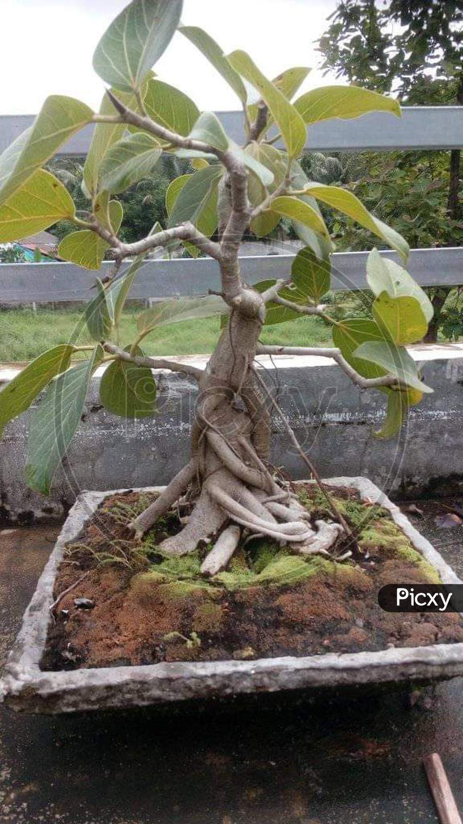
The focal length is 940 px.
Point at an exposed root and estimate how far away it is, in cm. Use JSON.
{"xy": [163, 501], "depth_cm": 99.9}
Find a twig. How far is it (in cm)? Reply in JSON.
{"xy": [304, 457], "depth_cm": 95.4}
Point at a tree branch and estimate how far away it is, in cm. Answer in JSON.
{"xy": [337, 359], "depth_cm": 94.4}
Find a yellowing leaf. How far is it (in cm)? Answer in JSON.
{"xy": [358, 214], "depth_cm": 76.0}
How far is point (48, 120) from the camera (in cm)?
67.6
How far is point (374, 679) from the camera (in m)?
0.81
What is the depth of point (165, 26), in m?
0.67
